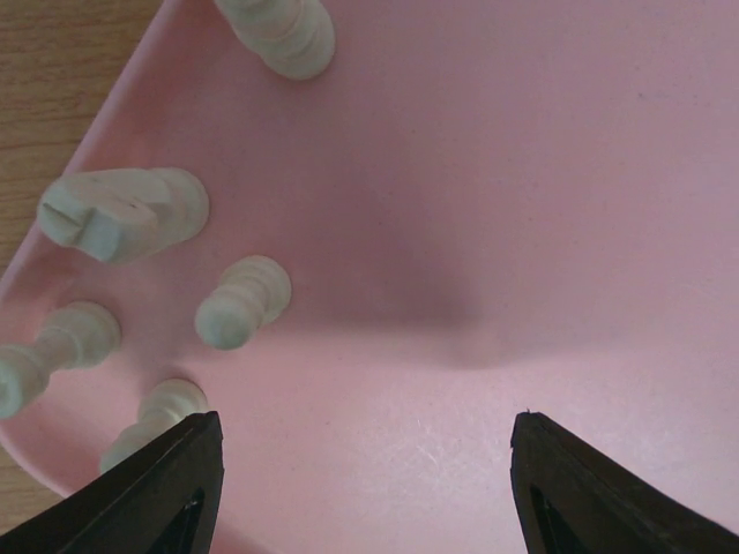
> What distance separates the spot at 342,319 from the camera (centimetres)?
Roughly 11.1 cm.
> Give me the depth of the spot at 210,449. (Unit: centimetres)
Roughly 8.8 cm.
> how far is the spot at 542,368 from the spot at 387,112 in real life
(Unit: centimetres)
Roughly 7.2 cm.
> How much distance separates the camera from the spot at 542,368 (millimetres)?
Roughly 112 mm.
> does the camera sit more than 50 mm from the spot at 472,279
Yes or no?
Yes.
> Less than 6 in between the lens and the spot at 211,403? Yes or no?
Yes.
